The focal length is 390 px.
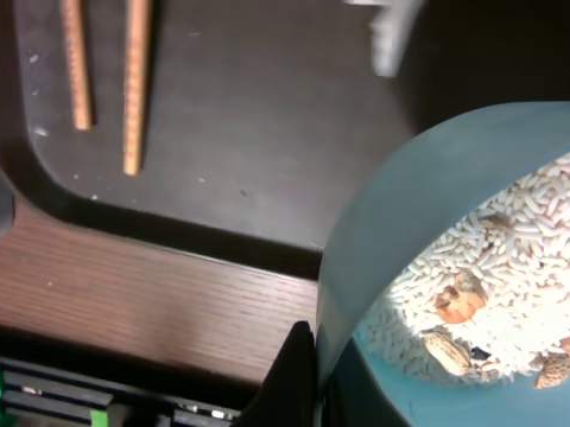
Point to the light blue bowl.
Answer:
(411,203)

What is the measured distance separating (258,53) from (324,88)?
3.6 cm

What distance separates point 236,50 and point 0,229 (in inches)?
7.26

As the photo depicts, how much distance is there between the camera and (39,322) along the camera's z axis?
28.6cm

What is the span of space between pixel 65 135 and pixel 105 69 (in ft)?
0.151

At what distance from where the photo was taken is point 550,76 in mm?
169

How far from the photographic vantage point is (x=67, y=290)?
0.885ft

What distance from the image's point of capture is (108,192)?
229mm

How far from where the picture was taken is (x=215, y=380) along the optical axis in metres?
0.285

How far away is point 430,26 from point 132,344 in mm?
274

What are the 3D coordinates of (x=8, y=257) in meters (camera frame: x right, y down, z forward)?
(-0.181, 0.029, 0.265)

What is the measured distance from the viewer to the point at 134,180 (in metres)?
0.224

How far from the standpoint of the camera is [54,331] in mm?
288

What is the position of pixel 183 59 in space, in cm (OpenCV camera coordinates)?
(-4.9, -7.5, 19.2)

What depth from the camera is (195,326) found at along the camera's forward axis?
10.53 inches

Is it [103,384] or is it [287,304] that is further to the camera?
[103,384]

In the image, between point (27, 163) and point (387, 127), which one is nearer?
point (387, 127)

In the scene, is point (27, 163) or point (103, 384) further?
point (103, 384)
